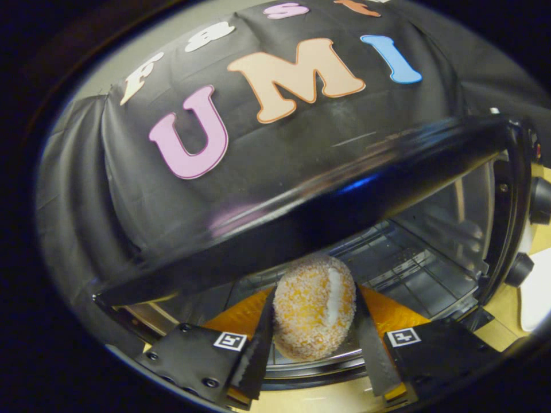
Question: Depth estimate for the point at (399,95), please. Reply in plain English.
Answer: Roughly 398 mm from the viewpoint.

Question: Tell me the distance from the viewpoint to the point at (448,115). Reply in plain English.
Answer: Depth: 378 mm.

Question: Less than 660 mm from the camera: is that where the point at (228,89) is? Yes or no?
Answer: Yes.

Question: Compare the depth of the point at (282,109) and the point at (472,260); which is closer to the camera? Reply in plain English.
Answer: The point at (472,260) is closer.

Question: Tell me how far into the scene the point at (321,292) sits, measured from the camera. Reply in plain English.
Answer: It's roughly 99 mm from the lens.

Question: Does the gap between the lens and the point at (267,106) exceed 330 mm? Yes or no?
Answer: Yes.

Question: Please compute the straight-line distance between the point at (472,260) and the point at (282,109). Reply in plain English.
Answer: Looks like 543 mm.

